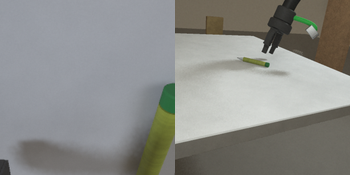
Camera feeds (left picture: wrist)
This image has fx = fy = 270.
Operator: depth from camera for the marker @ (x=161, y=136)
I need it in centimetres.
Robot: 15.8
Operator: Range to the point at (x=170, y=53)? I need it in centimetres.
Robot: 13.8
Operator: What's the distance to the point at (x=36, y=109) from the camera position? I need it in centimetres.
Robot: 14.4
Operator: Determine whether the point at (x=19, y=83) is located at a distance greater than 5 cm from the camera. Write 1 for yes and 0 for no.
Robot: 1
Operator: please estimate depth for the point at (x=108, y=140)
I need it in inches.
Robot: 6.8
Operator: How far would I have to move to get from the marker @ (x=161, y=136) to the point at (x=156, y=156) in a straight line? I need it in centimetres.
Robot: 1.9
